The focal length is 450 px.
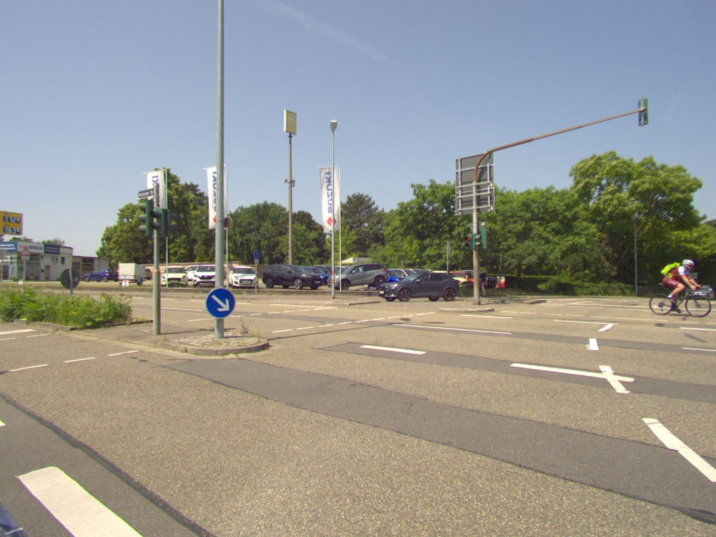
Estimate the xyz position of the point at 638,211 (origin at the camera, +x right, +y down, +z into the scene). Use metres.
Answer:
(29.37, -5.75, 48.99)

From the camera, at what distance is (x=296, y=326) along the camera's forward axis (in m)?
12.0

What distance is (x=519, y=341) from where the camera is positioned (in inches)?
366

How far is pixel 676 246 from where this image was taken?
61448mm

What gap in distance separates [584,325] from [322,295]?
18.0m

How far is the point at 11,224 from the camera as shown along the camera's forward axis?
41.2 metres

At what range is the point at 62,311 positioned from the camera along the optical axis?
1174cm

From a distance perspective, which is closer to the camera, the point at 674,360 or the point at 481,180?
the point at 674,360

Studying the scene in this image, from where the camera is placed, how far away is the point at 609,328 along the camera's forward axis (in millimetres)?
11520

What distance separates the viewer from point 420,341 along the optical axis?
30.7 feet

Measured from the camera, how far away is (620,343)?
9.03 meters

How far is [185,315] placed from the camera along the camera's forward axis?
15.8 meters

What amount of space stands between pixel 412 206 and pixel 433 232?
2.55 m

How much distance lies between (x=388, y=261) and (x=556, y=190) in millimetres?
18192

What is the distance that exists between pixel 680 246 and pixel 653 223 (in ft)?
19.9

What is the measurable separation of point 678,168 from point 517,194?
2558 cm

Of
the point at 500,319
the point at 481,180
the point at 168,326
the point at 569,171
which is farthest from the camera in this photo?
the point at 569,171

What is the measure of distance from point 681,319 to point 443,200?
63.6ft

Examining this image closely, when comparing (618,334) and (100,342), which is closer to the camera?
(100,342)

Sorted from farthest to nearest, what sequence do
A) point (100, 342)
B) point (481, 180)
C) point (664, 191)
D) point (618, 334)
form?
point (664, 191)
point (481, 180)
point (618, 334)
point (100, 342)

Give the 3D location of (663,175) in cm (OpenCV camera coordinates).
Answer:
(3221, -955, 4940)

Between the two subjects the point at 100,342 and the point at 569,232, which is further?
the point at 569,232

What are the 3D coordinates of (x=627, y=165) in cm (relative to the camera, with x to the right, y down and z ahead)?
(2955, -1101, 5132)
